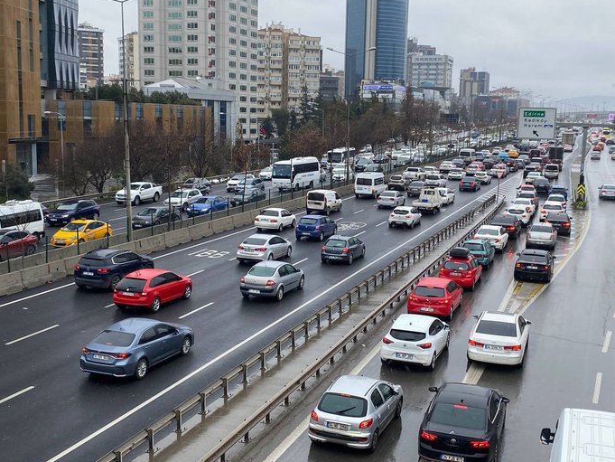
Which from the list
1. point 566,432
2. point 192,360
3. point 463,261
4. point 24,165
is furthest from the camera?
point 24,165

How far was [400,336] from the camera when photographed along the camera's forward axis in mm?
19318

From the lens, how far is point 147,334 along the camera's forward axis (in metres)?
18.9

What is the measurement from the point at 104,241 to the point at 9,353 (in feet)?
46.8

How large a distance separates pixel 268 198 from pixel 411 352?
36.1 m

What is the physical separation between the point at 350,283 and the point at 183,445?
54.3ft

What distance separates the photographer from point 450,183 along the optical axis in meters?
78.1

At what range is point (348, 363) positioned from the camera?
19.8 metres

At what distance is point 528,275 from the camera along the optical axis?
101 ft

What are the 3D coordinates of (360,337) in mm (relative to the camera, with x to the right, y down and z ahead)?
(1621, 3241, 22316)

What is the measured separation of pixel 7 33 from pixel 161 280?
54.4 m

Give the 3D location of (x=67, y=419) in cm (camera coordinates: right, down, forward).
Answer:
(-518, 407, 1581)

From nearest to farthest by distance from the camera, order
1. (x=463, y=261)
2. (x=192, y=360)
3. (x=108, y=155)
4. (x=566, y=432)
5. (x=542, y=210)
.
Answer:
(x=566, y=432), (x=192, y=360), (x=463, y=261), (x=542, y=210), (x=108, y=155)

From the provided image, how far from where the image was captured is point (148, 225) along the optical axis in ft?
138

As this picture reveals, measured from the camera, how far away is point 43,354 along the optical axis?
20.4 metres

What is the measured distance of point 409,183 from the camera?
69.1 meters

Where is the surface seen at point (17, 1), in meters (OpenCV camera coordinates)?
(-28.34, -22.42, 71.83)

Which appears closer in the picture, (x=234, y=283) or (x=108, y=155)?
(x=234, y=283)

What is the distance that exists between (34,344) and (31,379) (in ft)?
10.6

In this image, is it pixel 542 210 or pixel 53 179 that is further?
pixel 53 179

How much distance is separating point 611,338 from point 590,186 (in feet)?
187

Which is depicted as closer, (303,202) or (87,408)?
(87,408)

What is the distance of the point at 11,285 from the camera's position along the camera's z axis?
27.8m
